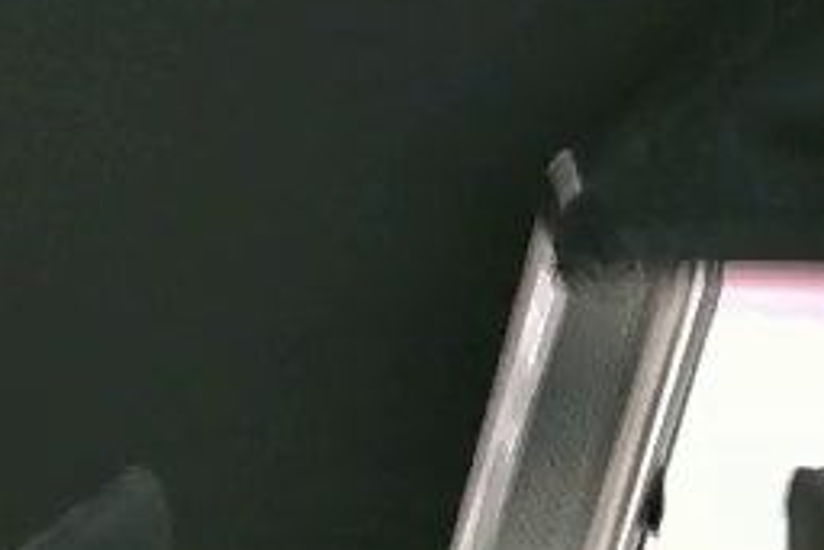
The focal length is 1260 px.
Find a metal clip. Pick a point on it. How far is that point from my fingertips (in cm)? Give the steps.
Where the fingertips would meet: at (471, 493), depth ≈ 14.9 cm
Metal clip: at (600, 352), depth ≈ 21.2 cm
Ahead = object depth - fingertip depth = 21.2 - 14.9 = 6.3 cm
Right of the fingertips ≈ 1.9 cm
Down from the fingertips ≈ -1.7 cm
Total distance = sqrt(ahead^2 + right^2 + down^2) = sqrt(6.3^2 + 1.9^2 + (-1.7)^2) = 6.8 cm
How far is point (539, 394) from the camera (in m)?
0.21
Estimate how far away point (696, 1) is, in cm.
21.6
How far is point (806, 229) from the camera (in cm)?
19.8
